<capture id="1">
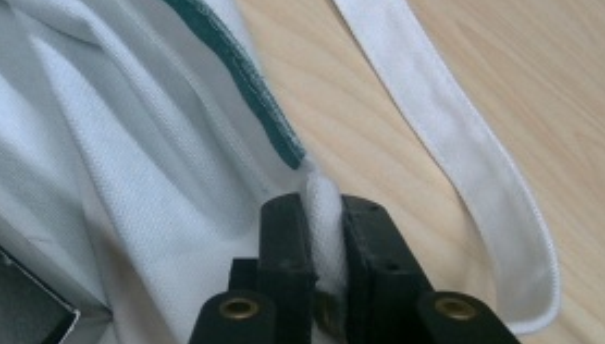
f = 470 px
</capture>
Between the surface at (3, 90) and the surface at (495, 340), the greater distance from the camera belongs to the surface at (3, 90).
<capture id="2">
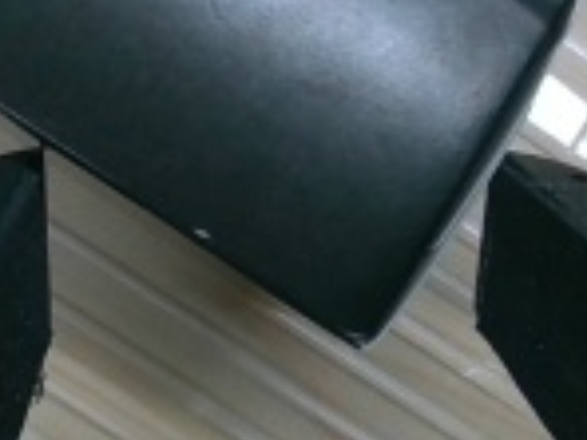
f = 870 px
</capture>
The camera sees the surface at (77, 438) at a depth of 14.5 centimetres.
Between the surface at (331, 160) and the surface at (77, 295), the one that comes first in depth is the surface at (331, 160).
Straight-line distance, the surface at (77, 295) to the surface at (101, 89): 4.6 centimetres.
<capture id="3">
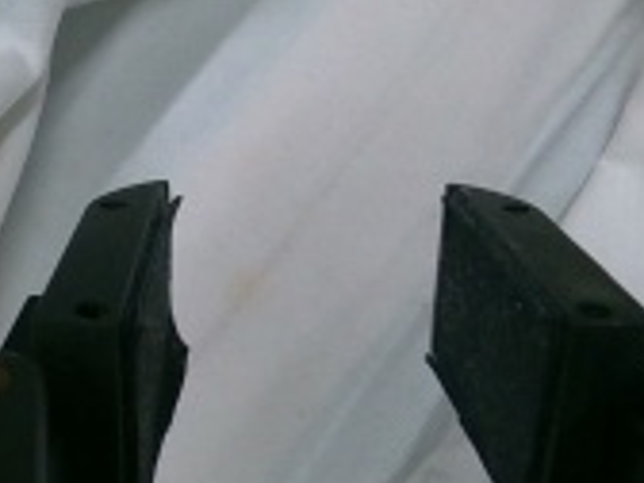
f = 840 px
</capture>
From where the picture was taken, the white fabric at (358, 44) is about 21.5 centimetres away.
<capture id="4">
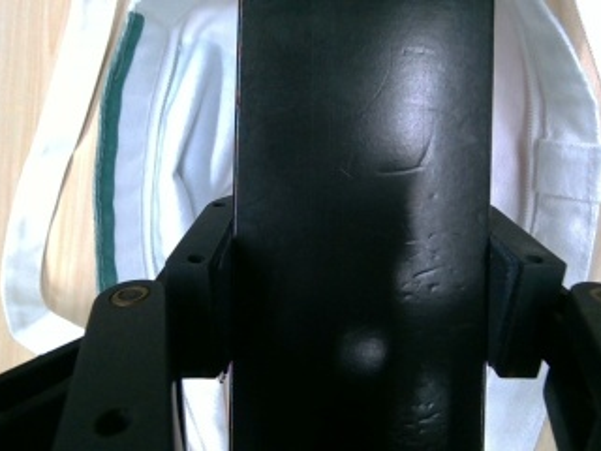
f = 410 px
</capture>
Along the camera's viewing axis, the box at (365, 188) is 7.8 centimetres out.
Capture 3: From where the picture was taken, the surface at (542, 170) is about 19.2 centimetres away.
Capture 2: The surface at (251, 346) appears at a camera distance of 15.1 centimetres.
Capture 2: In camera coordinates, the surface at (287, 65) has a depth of 9.4 centimetres.
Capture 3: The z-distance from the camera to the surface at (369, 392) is 18.3 centimetres.
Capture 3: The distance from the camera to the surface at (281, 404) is 18.6 centimetres.
